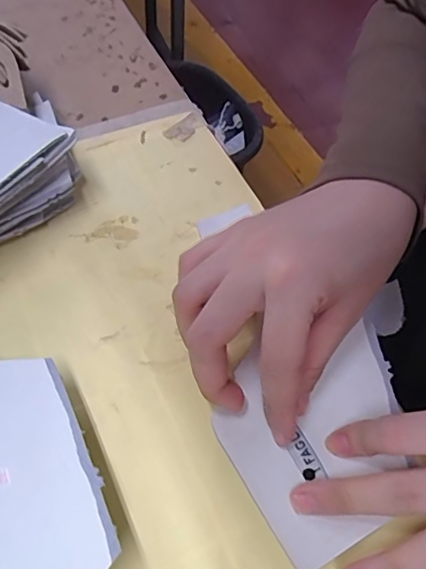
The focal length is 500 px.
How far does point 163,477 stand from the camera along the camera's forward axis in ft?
0.766

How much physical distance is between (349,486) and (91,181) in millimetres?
237

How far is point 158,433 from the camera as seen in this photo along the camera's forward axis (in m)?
0.244

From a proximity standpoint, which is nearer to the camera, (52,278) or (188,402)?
(188,402)

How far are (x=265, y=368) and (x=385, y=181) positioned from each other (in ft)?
0.356

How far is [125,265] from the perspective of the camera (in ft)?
0.970

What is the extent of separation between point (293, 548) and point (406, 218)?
0.162m

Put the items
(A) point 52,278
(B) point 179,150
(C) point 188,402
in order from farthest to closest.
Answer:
(B) point 179,150
(A) point 52,278
(C) point 188,402

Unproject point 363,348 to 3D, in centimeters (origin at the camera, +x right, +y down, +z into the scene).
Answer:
(7.8, 3.3, 26.2)

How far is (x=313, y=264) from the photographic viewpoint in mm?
215

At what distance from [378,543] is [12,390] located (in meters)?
0.177

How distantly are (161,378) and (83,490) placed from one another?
0.071m

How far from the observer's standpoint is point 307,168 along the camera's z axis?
1.394m

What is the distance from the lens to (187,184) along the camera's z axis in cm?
33.5

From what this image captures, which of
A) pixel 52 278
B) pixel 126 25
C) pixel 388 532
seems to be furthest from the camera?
pixel 126 25

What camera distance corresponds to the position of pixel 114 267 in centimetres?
29.4

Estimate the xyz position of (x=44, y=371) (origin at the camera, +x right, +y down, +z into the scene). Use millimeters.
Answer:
(-79, 40, 231)

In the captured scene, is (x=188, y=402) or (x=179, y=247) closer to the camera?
(x=188, y=402)

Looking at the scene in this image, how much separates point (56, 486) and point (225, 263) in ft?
0.404

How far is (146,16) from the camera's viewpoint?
1535 millimetres

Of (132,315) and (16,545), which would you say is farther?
(132,315)

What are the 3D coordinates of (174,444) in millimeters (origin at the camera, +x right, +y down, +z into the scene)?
(-19, 78, 243)

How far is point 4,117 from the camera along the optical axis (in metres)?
0.297
